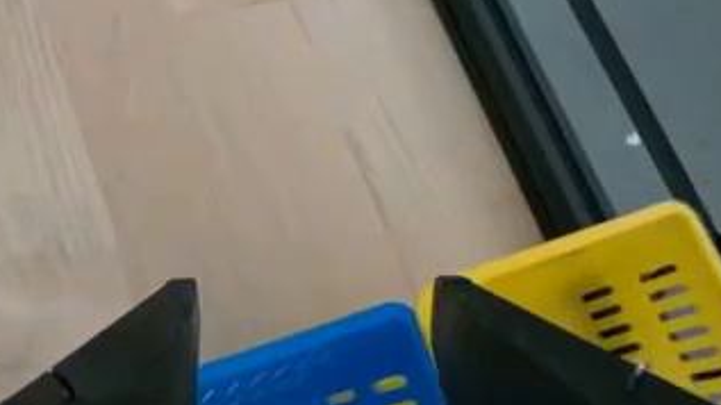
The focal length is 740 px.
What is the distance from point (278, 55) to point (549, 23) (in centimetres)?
142.6

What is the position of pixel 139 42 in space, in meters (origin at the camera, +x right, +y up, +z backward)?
(-0.078, 0.057, -0.250)

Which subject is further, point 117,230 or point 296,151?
point 296,151

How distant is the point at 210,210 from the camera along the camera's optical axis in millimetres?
241

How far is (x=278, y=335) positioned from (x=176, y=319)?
6.05 inches

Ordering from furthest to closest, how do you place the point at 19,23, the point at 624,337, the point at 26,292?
the point at 624,337
the point at 19,23
the point at 26,292

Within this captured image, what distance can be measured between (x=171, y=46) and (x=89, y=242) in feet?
0.26

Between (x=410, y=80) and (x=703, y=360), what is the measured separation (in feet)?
0.46

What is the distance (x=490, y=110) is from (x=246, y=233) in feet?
0.38

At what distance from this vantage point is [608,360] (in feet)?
0.27

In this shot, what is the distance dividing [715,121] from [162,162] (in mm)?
1684

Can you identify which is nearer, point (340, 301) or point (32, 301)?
point (32, 301)

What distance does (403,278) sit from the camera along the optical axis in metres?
0.26

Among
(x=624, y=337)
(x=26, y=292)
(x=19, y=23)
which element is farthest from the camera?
(x=624, y=337)

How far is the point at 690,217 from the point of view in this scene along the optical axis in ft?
0.82

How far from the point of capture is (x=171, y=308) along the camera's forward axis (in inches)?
3.54

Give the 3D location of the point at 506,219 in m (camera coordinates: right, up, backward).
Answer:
(0.054, -0.006, -0.292)

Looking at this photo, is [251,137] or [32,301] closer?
[32,301]

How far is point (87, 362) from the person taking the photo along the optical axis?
73 mm

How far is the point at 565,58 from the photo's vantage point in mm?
1583

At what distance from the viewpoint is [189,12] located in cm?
26.3

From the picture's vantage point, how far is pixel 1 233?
0.21 metres

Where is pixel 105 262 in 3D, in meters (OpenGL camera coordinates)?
(-0.079, -0.019, -0.220)
